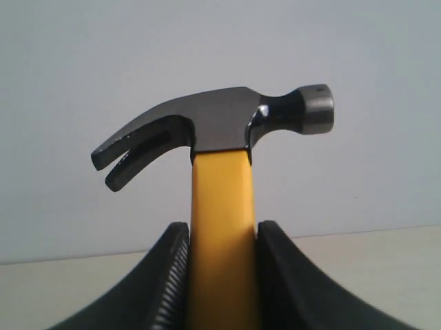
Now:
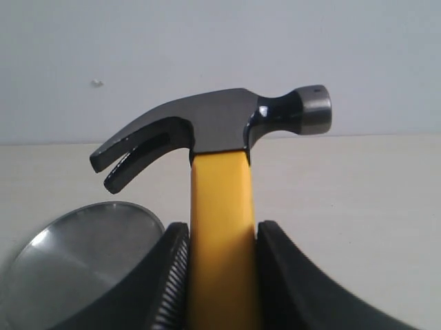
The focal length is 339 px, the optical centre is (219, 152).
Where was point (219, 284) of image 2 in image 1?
moved
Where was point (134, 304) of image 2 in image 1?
on the gripper
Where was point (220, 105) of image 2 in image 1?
moved
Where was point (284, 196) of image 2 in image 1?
out of view
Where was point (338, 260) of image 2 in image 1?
out of view
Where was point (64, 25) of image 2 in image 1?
out of view
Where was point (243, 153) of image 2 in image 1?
moved
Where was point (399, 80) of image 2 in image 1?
[301, 201]
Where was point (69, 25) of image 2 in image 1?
out of view
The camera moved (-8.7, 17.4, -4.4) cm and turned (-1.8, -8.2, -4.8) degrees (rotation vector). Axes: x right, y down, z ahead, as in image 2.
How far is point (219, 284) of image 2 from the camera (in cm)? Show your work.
In image 1: it moved, so can't triangulate
Depth by eye ≈ 9.1 cm
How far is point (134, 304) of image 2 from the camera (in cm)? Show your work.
In image 1: it moves with the camera, so can't triangulate
Depth by eye ≈ 6.9 cm
